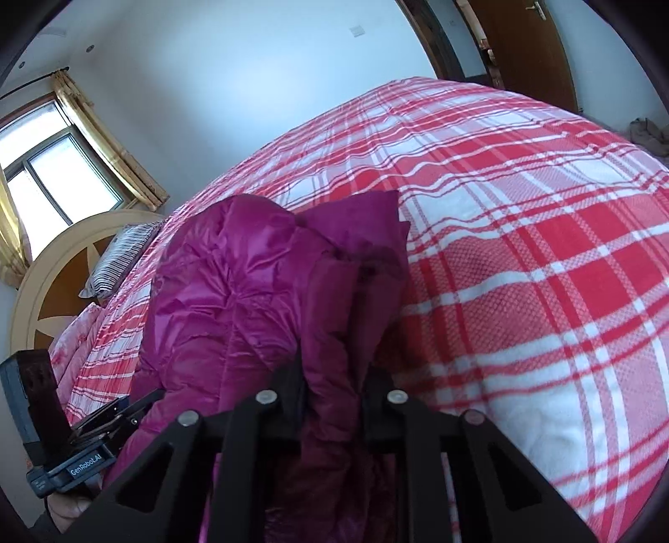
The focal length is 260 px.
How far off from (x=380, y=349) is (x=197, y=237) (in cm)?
13.3

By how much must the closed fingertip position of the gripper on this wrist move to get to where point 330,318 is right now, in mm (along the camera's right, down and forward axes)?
(0, -23, -29)

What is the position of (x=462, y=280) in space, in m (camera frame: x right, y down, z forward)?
(0.075, -0.002, 0.127)

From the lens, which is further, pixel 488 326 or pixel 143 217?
pixel 143 217

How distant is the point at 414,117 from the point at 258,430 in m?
0.46

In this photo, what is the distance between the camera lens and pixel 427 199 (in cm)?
18.7

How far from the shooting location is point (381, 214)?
141 millimetres

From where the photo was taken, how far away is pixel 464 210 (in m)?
0.16

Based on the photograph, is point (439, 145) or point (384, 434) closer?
point (384, 434)

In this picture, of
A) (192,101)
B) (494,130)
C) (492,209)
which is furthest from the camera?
(192,101)

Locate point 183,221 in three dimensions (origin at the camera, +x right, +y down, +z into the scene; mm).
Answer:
(-552, -241, 855)

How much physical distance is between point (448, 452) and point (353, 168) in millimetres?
319

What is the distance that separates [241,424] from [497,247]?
0.15 meters

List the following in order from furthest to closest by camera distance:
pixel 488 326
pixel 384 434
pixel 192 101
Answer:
1. pixel 192 101
2. pixel 488 326
3. pixel 384 434

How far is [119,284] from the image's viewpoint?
91.0 centimetres

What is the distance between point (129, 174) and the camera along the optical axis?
1280 mm

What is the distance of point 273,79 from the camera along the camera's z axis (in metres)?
1.45

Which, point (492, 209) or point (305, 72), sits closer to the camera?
point (492, 209)

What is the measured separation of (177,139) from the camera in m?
1.72

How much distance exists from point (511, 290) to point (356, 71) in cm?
204.2

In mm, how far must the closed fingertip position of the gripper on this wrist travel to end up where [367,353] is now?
36

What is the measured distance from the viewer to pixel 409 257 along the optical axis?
0.16 metres

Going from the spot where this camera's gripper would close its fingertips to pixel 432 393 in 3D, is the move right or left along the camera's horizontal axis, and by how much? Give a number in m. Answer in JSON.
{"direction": "right", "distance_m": 0.046}

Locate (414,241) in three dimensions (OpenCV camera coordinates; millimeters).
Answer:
(60, -29, 167)

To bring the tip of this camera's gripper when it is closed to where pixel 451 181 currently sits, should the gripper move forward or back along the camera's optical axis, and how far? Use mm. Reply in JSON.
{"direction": "forward", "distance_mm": 58}

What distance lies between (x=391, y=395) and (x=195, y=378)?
99mm

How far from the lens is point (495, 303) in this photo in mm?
107
